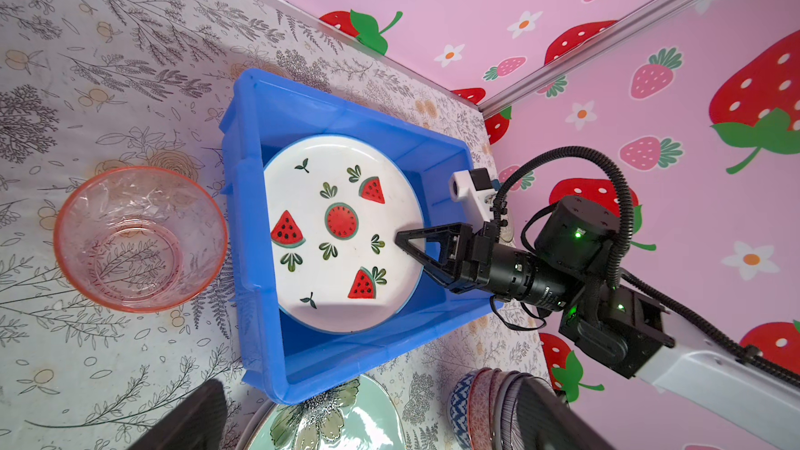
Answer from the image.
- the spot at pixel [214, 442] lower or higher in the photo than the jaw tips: lower
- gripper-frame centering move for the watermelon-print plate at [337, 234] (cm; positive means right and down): [-4, +8]
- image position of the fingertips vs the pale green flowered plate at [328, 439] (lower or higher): higher
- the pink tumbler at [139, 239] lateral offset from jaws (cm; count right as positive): -19
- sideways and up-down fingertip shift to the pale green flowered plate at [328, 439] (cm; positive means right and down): [-4, +22]
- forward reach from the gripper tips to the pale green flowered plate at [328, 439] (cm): 12
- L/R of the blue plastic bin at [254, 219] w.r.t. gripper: left
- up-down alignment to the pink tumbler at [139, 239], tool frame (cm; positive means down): +4
